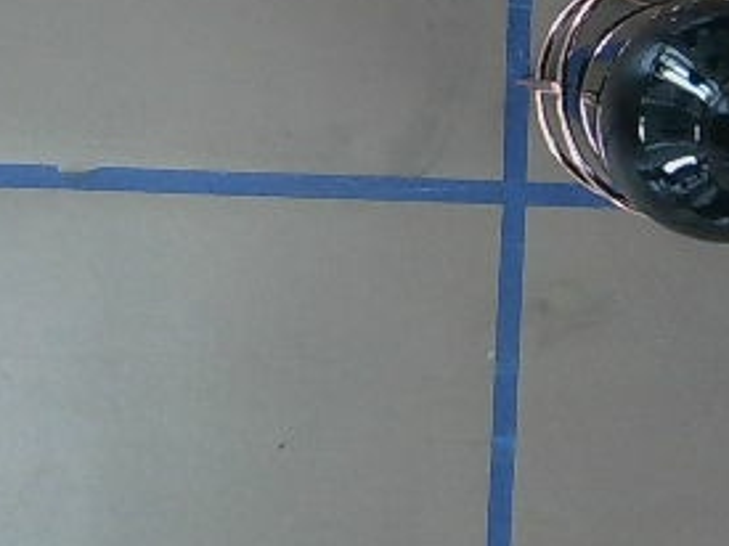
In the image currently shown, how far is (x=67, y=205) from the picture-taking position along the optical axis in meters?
0.51

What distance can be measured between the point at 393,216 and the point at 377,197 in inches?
0.40

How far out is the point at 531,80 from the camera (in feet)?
1.64

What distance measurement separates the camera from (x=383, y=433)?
0.53 meters

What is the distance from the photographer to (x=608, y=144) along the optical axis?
0.36 meters

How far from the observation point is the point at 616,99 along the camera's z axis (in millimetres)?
356

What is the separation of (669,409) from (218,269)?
0.644 feet

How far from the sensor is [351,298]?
0.52 meters

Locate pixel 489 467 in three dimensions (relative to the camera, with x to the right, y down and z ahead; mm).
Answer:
(52, 81, 527)

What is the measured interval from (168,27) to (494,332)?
18.5 centimetres

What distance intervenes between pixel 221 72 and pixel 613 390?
21.0cm

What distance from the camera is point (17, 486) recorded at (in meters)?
0.53

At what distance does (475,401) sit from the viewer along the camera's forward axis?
0.52m

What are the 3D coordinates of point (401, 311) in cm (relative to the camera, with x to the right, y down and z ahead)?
(1.5, 1.6, 51.8)

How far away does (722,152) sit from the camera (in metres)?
0.33

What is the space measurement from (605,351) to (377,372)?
0.10 meters

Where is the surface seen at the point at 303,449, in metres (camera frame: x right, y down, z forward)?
(-0.026, 0.073, 0.528)

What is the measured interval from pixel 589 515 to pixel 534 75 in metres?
0.18
